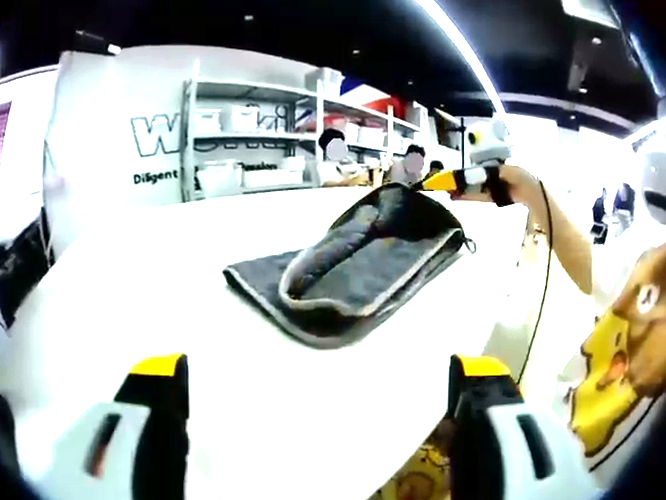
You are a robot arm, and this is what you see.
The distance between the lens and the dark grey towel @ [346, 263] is 0.26 meters.
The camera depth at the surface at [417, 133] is 4.78 meters.
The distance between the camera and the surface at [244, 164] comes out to 2.73 meters.
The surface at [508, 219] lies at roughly 0.76 meters from the camera.
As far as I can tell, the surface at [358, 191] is 1.31 meters from the camera.
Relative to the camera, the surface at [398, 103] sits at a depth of 4.60 meters.
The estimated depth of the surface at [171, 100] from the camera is 1.82 meters.
